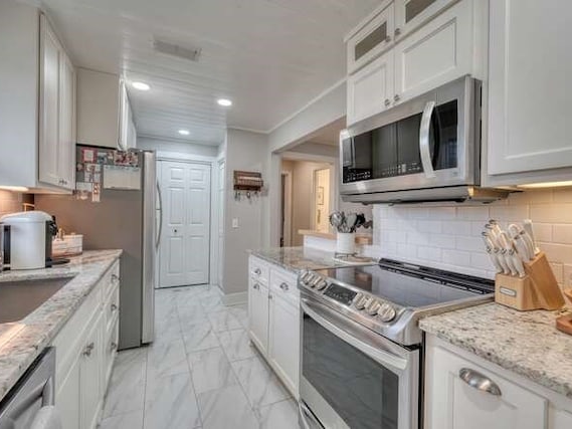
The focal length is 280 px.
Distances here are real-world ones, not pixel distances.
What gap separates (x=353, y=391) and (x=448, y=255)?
870 millimetres

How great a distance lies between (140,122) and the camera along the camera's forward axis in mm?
3863

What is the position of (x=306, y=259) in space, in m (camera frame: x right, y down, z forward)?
(0.15, 0.33, 2.09)

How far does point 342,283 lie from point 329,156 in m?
3.44

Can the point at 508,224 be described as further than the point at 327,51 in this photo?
No

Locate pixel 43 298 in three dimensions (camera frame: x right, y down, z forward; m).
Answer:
(-1.29, 0.45, 1.54)

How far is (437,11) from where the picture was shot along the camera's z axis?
127cm

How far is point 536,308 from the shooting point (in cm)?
103

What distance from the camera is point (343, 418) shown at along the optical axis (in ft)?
4.27

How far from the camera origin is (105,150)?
8.27 feet

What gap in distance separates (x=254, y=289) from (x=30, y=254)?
4.94ft

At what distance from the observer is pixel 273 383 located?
82.4 inches

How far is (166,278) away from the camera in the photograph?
4.64 m

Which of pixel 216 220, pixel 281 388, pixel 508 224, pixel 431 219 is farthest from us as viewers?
pixel 216 220

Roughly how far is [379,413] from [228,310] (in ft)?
9.27

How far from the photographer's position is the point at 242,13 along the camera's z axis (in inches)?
68.5

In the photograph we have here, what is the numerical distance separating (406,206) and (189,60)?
6.57ft

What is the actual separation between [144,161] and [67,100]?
2.24 feet

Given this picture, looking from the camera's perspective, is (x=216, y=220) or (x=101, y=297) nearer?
(x=101, y=297)

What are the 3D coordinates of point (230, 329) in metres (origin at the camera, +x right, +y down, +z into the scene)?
(-0.59, 1.24, 3.07)

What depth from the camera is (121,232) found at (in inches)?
102

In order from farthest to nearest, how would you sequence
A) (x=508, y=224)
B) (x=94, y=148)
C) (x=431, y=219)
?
(x=94, y=148)
(x=431, y=219)
(x=508, y=224)
